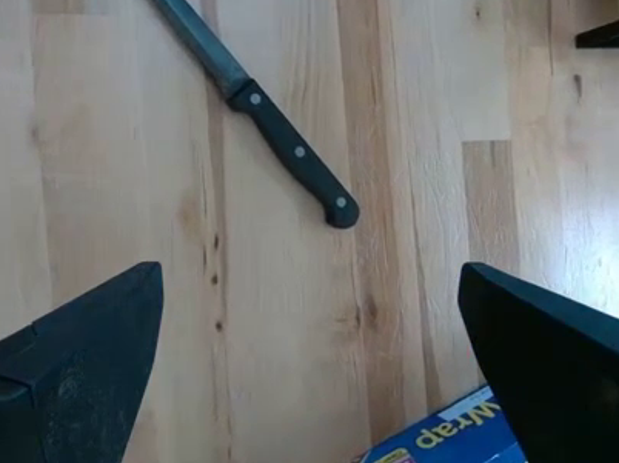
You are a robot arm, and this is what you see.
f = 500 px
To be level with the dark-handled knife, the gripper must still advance 7.3 inches.
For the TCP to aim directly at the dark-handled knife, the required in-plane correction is 0.9 inches left and 0.4 inches up.
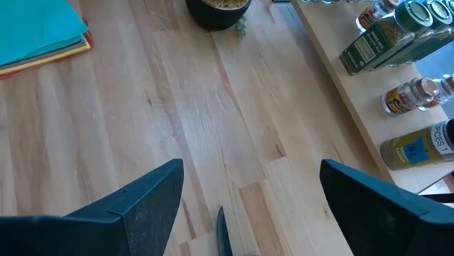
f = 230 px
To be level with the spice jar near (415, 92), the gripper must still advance 8.7 inches.
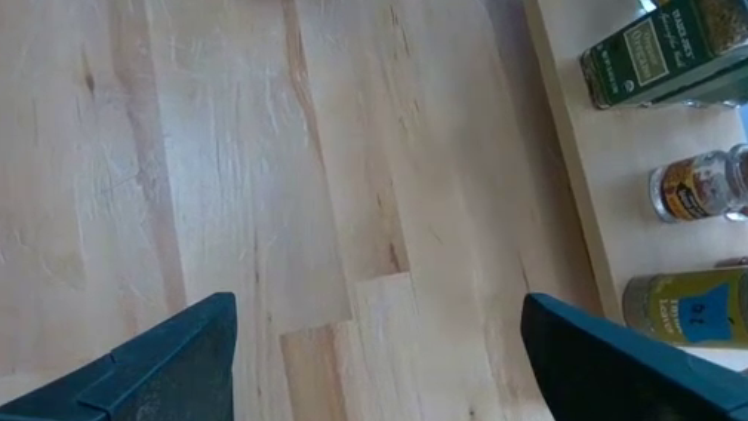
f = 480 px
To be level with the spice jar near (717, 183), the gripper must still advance 7.3 inches.
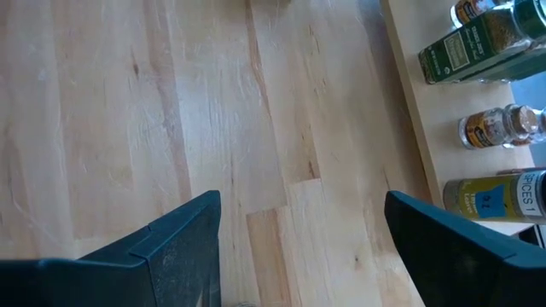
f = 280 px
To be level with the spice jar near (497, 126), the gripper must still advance 7.3 inches.
